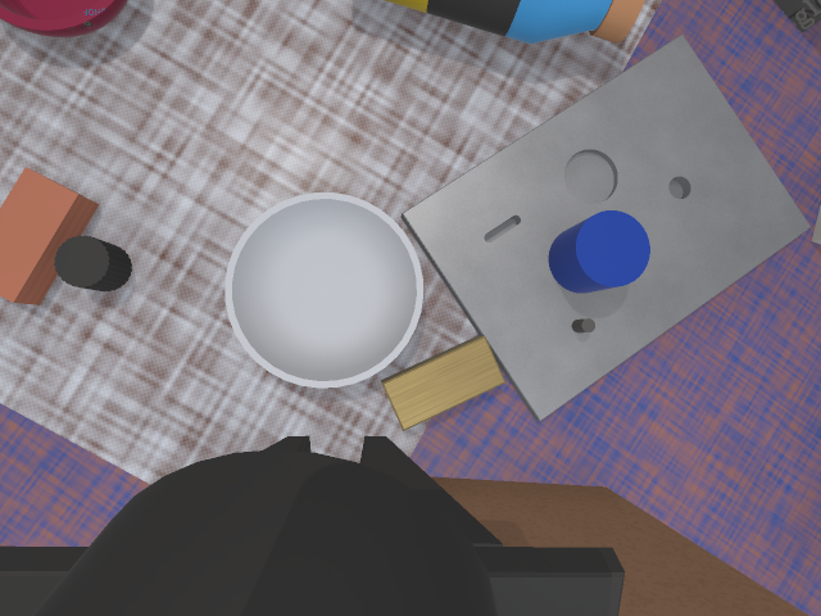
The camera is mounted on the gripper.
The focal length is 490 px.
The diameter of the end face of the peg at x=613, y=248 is 3.2 cm.
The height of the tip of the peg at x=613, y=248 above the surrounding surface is 3.1 cm.
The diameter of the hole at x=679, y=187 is 1.1 cm.
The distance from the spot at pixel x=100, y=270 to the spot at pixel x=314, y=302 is 8.9 cm.
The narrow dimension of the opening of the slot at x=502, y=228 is 0.5 cm.
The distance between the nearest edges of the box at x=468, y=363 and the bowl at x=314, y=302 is 0.7 cm.
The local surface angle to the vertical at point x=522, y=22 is 8°.
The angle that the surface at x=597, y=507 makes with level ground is 90°.
